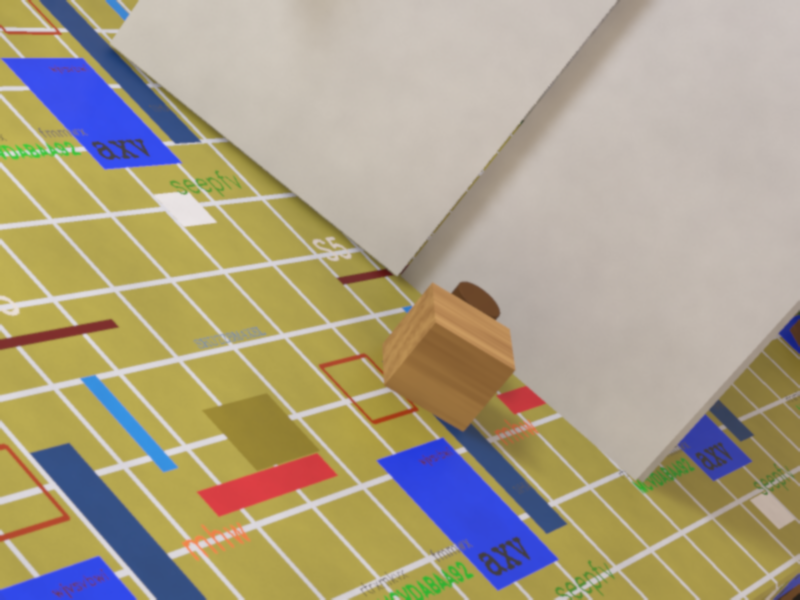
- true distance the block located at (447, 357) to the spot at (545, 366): 11.1 cm.
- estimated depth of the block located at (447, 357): 97.4 cm.
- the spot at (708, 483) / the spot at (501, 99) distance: 24.2 cm.
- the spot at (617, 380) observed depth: 106.1 cm.
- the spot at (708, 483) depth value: 112.5 cm.
